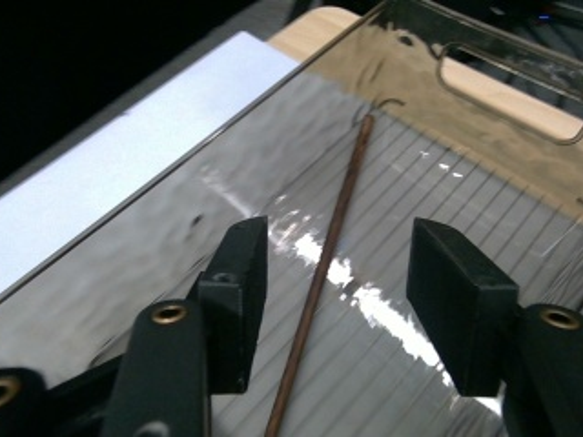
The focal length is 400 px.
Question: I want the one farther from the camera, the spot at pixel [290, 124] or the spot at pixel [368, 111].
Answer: The spot at pixel [368, 111]

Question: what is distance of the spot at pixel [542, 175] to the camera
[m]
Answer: 0.221 m

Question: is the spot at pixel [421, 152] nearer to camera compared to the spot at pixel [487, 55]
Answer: No

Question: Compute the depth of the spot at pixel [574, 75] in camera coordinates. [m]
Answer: 0.176 m

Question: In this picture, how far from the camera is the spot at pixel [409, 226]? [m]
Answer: 0.223 m

